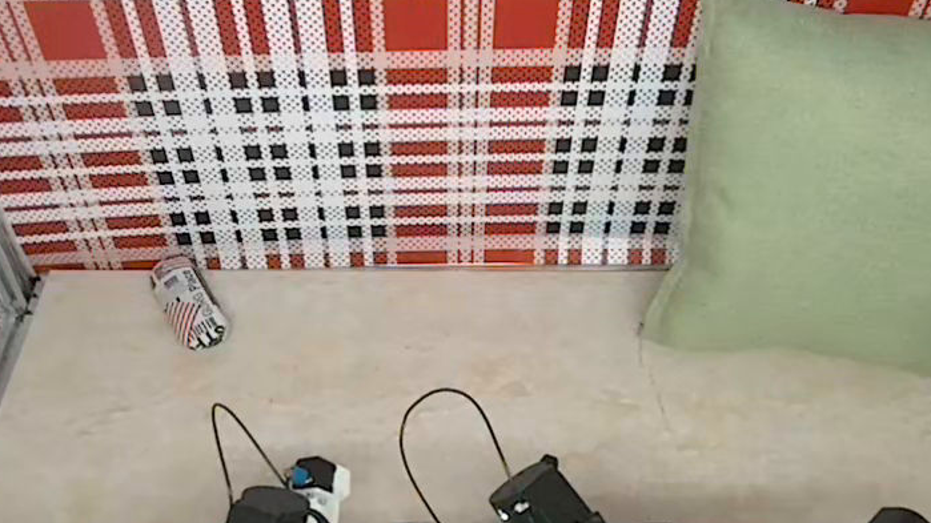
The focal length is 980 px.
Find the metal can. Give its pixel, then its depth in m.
(197, 318), 1.157 m
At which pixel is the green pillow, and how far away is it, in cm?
(841, 159), 98.6 cm
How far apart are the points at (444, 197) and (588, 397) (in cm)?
31.0
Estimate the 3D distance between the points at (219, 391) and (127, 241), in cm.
26.5
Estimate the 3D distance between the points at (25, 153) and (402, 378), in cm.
50.6
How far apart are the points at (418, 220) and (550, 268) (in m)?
0.186
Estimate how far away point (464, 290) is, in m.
1.255
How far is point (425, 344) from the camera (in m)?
1.175
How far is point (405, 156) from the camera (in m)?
1.160
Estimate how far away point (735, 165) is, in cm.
100.6
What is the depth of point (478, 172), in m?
1.185
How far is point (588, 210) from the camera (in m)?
1.233
